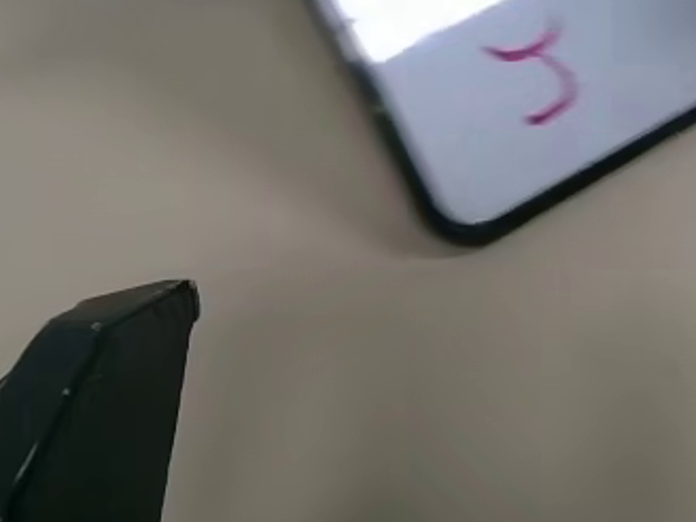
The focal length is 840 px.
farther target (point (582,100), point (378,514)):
Point (582,100).
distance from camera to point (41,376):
7.1 centimetres.
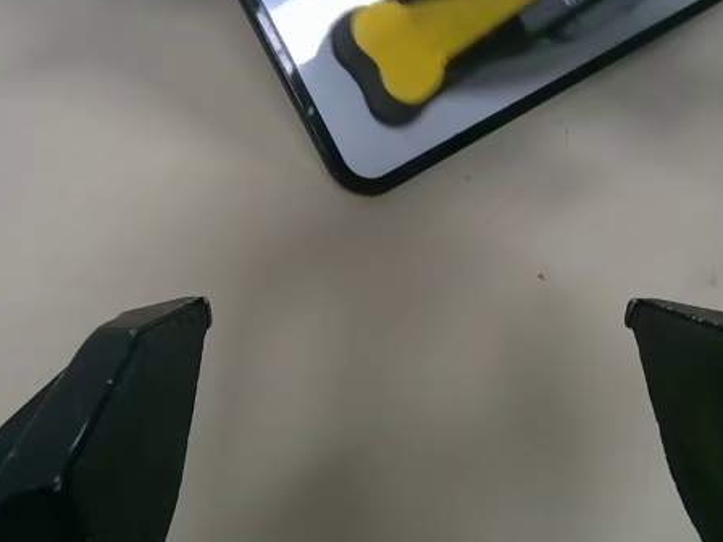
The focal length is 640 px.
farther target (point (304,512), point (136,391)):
Point (304,512).
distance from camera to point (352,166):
17.8 centimetres.
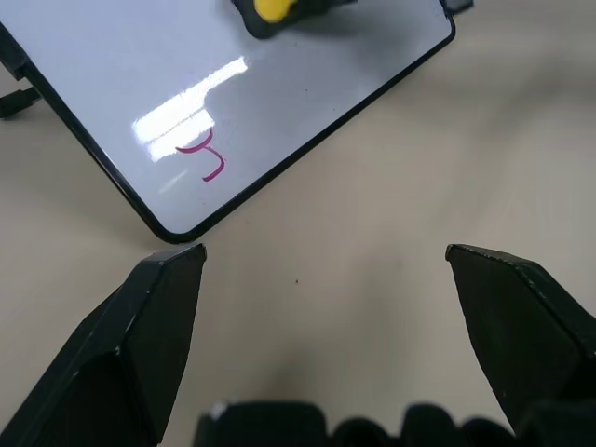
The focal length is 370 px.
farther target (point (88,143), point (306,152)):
Point (306,152).
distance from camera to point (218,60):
17.8 centimetres.
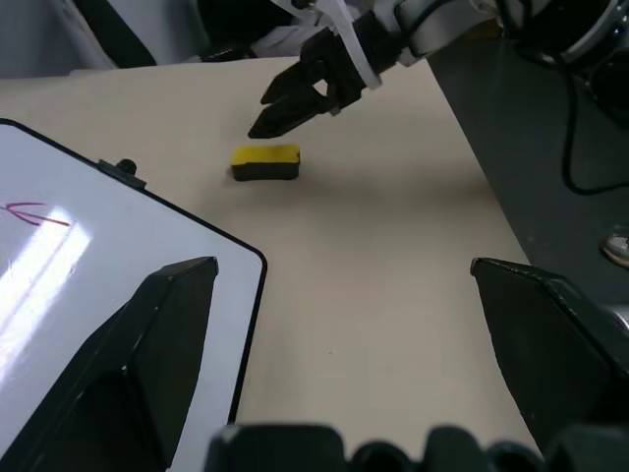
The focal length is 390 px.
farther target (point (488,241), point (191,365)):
Point (488,241).
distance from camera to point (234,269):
27.0 centimetres.
